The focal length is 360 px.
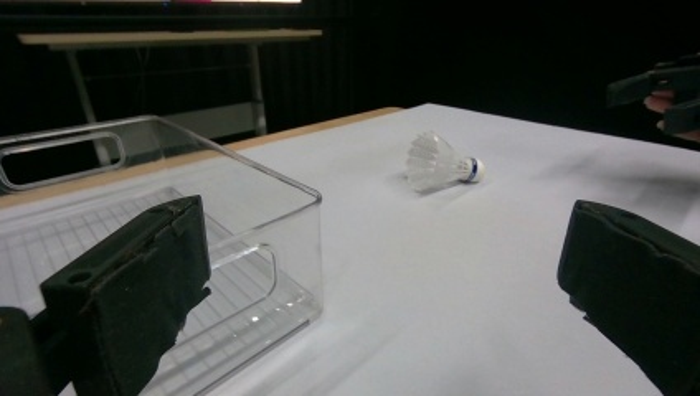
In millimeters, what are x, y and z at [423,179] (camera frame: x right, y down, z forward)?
(75, -20, 367)

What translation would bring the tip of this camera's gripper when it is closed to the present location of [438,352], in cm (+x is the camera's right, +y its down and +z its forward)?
(3.8, 7.5, 7.9)

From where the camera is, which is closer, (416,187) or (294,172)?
(416,187)

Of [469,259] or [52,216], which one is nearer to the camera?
[469,259]

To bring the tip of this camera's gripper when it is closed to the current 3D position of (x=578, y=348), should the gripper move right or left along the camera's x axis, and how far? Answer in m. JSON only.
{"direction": "right", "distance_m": 0.115}

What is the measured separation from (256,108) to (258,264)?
162.3 cm

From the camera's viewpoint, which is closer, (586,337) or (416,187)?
(586,337)

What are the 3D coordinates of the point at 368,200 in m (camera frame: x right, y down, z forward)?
(0.019, 0.002, 0.355)

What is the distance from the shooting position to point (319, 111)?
2.20m

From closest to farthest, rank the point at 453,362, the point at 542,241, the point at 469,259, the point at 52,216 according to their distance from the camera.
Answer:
the point at 453,362 → the point at 469,259 → the point at 542,241 → the point at 52,216

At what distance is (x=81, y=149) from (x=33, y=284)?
1.60 meters

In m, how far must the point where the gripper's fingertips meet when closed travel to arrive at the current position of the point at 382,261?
0.16

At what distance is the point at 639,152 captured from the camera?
1.571 ft

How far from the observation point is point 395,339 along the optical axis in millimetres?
200

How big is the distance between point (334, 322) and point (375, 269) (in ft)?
0.19

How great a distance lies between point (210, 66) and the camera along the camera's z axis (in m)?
1.80

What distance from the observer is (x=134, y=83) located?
163.1 cm

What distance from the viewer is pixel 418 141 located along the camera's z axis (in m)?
0.38

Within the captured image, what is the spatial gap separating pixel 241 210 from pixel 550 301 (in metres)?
0.22

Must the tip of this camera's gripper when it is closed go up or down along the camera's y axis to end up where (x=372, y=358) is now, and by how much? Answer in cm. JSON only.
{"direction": "down", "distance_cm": 7.7}

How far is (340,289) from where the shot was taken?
0.24 metres

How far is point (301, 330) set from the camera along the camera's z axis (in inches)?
8.10

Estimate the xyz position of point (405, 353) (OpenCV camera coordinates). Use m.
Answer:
(0.029, 0.083, 0.191)

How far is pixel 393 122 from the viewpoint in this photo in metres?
0.62

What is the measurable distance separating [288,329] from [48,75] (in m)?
1.79

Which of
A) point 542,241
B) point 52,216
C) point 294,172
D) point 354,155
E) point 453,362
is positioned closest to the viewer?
point 453,362

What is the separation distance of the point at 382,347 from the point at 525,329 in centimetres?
8.5
